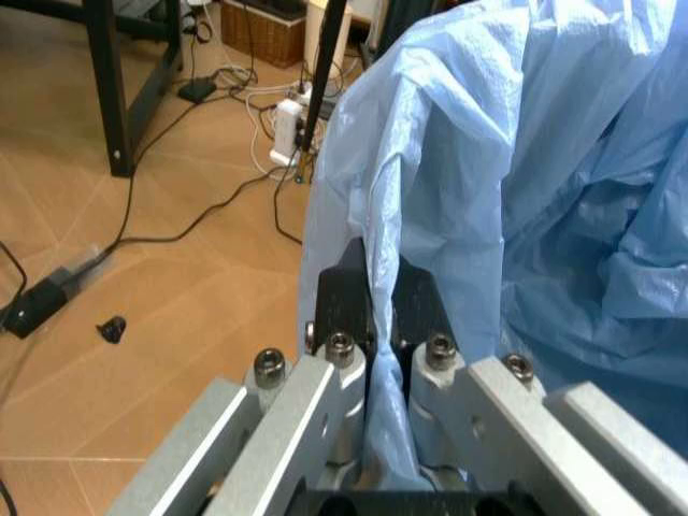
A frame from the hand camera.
Estimate the true distance between the surface at (29, 431) and the surface at (131, 245). Measure in cm. Reply in plain English.

Roughly 38.0 centimetres.

Estimate, in the real 3D scene, the distance from the surface at (217, 41) to the surface at (195, 94). Measure in cm. Reply in plain English.

They're about 59.3 centimetres apart.

Which is the far one, the surface at (138, 189) or the surface at (217, 41)? Reply in plain English.

The surface at (217, 41) is further away.

camera to the surface at (276, 252) distance pls
Measure in cm. Reply in plain English.

It's roughly 97.2 centimetres from the lens.

Is the surface at (131, 245) further away from the camera than the surface at (436, 73)? Yes or no?

Yes

Need the closer of the surface at (195, 94) and the surface at (29, 431) to the camera. Reply in plain English.

The surface at (29, 431) is the nearer one.

Estimate how far the surface at (436, 73) lies from the surface at (138, 189) in the physical scene. Measure in cm. Reply in plain English.

It's about 110.1 centimetres.

